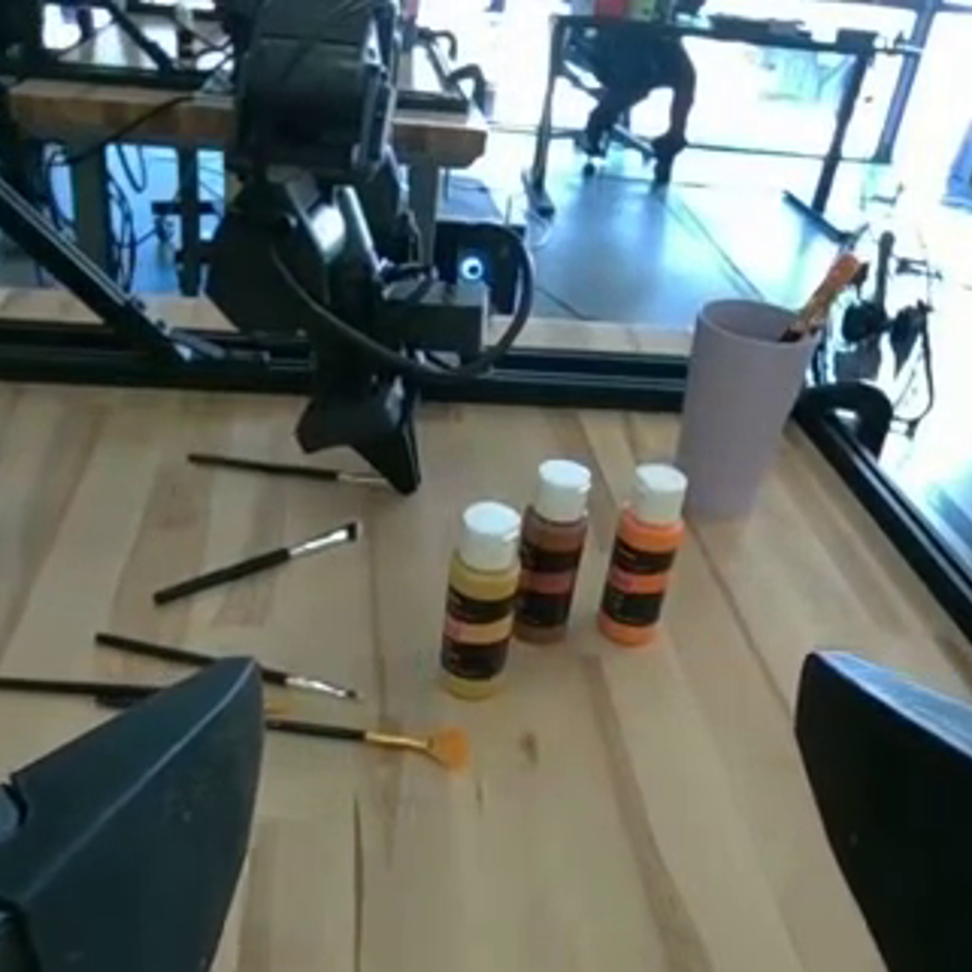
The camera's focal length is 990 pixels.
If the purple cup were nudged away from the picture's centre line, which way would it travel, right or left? Right.
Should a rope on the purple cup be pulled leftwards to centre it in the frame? Yes.
